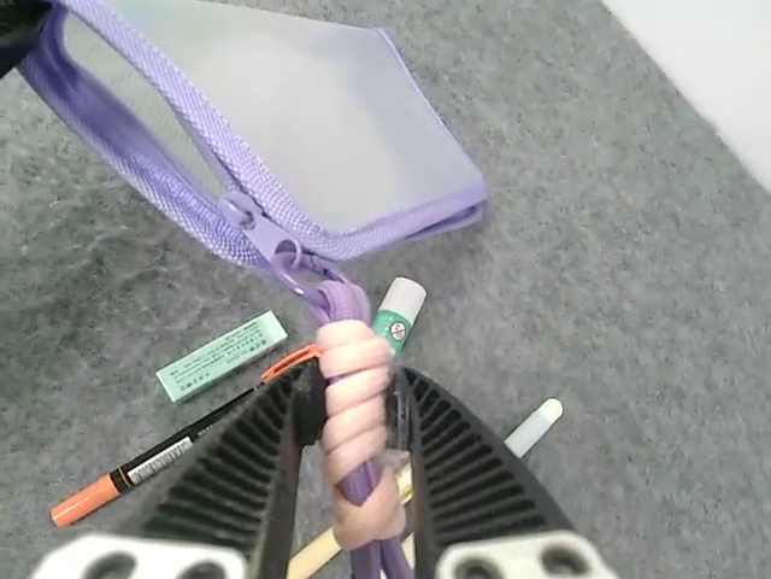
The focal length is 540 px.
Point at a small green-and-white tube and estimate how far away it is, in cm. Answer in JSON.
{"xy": [395, 314], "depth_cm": 28.6}
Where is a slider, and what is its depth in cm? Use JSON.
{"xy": [248, 218], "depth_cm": 15.5}
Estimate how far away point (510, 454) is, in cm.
9.6
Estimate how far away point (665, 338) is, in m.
0.362
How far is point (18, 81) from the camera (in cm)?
27.1
